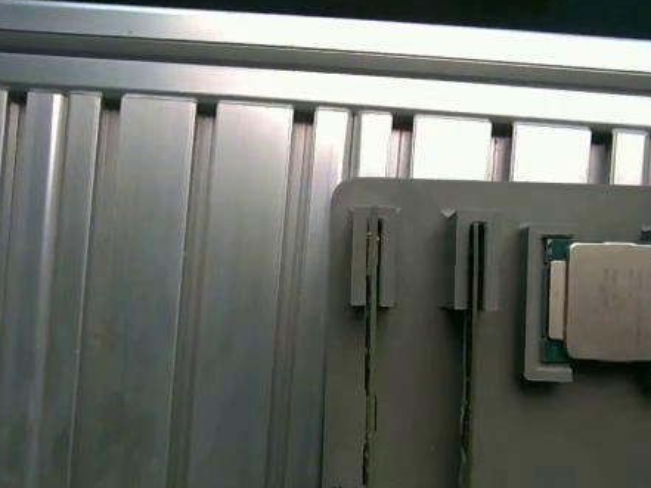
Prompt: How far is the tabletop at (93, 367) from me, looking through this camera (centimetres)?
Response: 23.5

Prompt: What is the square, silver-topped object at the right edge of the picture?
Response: a computer processor (CPU)

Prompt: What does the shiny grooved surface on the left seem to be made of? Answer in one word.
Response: Metal

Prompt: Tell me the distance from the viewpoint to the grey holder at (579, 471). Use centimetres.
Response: 21.3

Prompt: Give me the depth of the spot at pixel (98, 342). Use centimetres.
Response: 23.6

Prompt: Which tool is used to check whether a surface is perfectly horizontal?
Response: a spirit level

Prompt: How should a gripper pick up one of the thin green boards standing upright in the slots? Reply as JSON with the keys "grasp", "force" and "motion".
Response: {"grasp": "pinch the two flat faces near the free part of the board", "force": "gentle", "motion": "pull straight out of the slot without bending it"}

